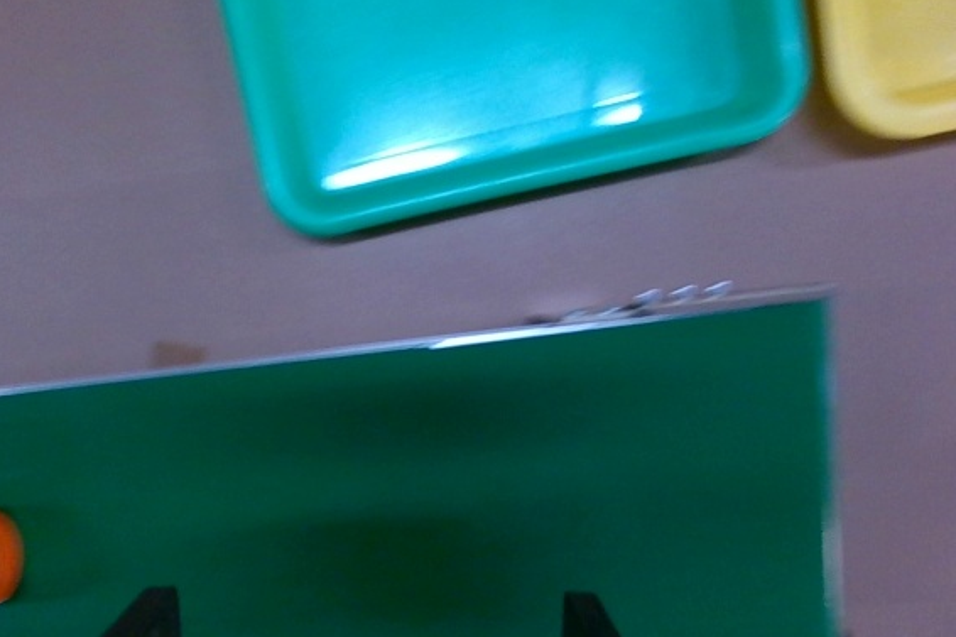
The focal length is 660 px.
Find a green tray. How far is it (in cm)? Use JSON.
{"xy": [379, 512], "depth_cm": 28.1}
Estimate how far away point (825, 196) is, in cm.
31.8
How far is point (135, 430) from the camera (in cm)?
28.3
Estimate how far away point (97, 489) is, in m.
0.288
